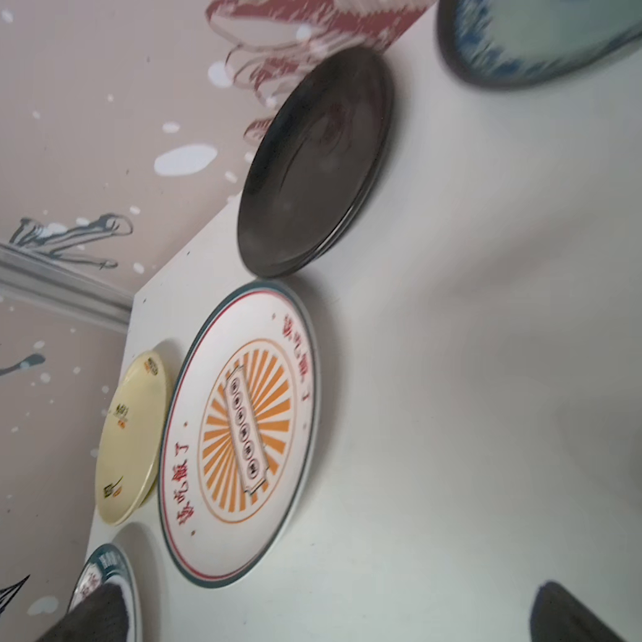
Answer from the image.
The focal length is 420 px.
Prompt: Would you be wrong to say the top plate @ (128, 452) is in neither the centre nor the right of the picture?
Response: no

Prompt: If something struck the top plate @ (128, 452) on its right as seen in the photo, would the top plate @ (128, 452) move toward the edge or the middle of the frame?
Response: the edge

